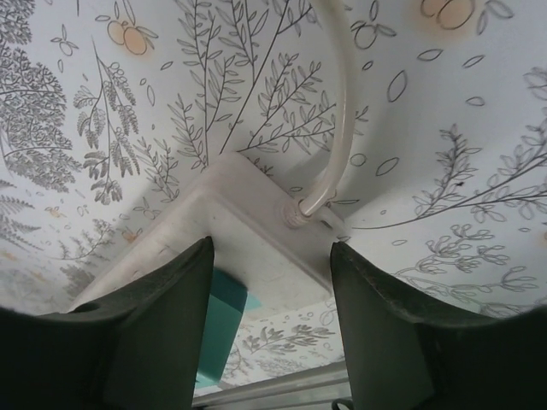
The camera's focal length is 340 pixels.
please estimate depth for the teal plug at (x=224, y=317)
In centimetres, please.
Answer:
Approx. 15 cm.
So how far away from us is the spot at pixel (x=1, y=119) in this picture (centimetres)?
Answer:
Approx. 19 cm.
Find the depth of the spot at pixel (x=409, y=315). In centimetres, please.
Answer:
Approx. 7 cm.
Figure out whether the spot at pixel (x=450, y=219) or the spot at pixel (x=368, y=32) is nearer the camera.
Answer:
The spot at pixel (x=368, y=32).
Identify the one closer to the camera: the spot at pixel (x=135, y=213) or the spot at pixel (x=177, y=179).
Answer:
The spot at pixel (x=177, y=179).
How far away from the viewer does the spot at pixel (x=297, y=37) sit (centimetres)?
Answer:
Approx. 11 cm.
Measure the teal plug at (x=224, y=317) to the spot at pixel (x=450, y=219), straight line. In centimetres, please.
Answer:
Approx. 11 cm.
